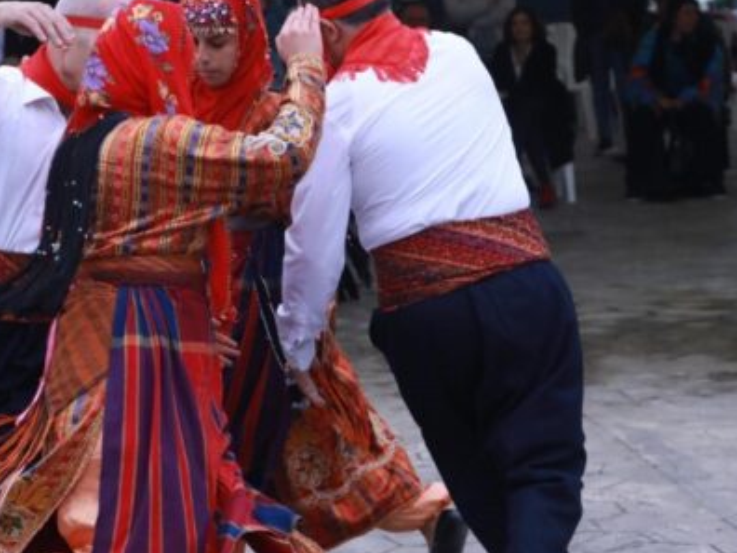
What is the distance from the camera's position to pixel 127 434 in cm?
449

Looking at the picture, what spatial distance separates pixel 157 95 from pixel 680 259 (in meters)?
7.61

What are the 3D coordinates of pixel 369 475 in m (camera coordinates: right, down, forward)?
(0.00, 0.47, 5.49)

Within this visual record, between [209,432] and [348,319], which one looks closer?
[209,432]

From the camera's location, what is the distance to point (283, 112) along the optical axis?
15.0ft

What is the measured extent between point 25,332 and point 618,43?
11.8 meters

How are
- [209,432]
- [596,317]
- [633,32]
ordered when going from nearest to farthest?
[209,432] < [596,317] < [633,32]

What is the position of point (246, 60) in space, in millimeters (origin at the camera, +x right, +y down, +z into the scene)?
(-260, -461, 4972)

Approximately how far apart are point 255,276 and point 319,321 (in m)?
0.26

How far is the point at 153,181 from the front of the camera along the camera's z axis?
446 centimetres

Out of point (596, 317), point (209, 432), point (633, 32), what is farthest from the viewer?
point (633, 32)

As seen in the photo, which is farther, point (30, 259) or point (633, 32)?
point (633, 32)

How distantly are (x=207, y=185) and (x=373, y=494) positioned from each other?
1281 millimetres

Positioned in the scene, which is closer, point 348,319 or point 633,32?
point 348,319

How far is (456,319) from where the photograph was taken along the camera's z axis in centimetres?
495

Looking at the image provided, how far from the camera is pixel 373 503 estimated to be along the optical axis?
550 cm

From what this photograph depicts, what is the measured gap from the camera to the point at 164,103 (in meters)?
4.49

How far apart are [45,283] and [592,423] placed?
11.5 ft

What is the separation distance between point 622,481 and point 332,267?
2.14 m

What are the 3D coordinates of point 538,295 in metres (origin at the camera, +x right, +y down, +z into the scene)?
(0.36, 0.04, 4.97)

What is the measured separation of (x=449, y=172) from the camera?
4974mm

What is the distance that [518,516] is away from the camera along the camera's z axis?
16.1ft

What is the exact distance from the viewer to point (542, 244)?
5.08 metres
